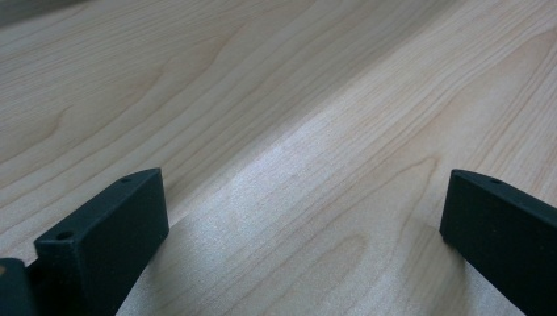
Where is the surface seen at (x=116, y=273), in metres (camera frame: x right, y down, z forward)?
(-0.042, 0.029, 0.073)

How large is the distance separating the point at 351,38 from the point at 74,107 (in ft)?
0.607

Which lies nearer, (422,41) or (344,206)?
(344,206)

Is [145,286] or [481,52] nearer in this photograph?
[145,286]

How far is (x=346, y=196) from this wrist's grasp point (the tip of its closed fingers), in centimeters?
3.8

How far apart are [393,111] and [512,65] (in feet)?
0.329

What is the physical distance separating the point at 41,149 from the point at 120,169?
0.152 ft

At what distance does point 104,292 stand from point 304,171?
0.099 m

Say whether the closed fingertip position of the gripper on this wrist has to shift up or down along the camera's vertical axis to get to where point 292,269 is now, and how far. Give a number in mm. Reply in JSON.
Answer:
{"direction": "down", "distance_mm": 41}

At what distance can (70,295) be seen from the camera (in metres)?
0.062

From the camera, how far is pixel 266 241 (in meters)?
0.129

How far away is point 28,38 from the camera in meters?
0.197

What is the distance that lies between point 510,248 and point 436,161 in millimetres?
80

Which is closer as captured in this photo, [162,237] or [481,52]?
[162,237]

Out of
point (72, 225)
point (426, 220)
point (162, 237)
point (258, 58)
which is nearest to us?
point (72, 225)

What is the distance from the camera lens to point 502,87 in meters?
0.181

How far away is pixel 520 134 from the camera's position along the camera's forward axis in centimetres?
16.2

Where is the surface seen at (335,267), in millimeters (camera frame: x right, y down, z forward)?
(25, 48, 124)

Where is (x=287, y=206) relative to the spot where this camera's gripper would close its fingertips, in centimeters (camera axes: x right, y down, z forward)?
(-0.6, 1.6, 2.4)

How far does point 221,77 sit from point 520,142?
17.9cm

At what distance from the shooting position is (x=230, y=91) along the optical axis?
0.174 metres

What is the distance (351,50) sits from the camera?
0.647ft

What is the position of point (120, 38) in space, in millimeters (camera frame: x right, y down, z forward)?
(-112, -84, 200)

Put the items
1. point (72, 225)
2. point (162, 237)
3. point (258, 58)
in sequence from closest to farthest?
point (72, 225)
point (162, 237)
point (258, 58)

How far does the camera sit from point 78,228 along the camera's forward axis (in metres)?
0.063

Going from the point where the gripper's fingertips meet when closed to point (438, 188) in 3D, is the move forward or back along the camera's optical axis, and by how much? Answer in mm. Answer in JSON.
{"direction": "forward", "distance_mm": 31}

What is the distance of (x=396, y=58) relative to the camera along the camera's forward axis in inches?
7.65
